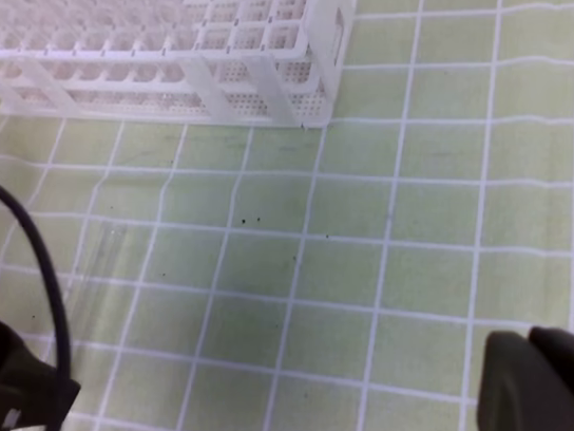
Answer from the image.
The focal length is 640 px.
Do you have the holder in sight?
Yes.

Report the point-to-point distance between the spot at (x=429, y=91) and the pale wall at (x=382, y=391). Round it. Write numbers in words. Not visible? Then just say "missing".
missing

Is there a tube in view?
Yes.

